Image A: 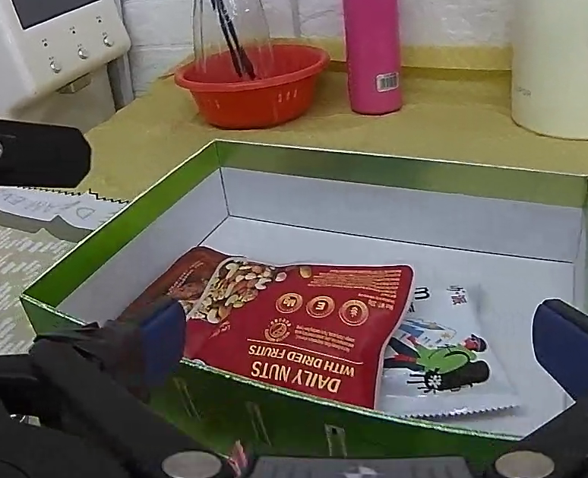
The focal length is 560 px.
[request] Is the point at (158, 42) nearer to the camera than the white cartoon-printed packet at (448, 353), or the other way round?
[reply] white cartoon-printed packet at (448, 353)
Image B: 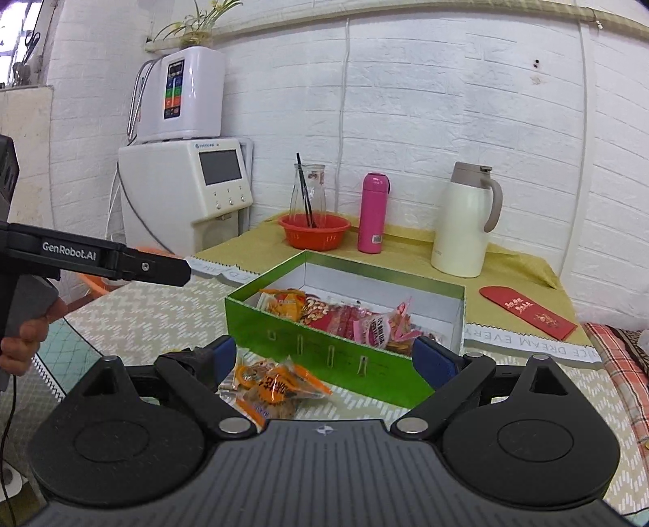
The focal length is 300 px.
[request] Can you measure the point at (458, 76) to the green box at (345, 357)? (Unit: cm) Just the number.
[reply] 72.6
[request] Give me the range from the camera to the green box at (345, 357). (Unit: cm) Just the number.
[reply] 30.0
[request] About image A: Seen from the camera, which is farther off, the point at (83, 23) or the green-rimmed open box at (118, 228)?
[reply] point at (83, 23)
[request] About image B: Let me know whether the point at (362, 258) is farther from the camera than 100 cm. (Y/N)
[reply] N
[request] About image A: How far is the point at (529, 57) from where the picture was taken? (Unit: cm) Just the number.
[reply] 53.1
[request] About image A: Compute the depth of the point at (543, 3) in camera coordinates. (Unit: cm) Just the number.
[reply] 49.0
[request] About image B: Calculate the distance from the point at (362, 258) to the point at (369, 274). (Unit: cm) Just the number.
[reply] 23.6
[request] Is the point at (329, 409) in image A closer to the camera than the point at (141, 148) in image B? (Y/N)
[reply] Y
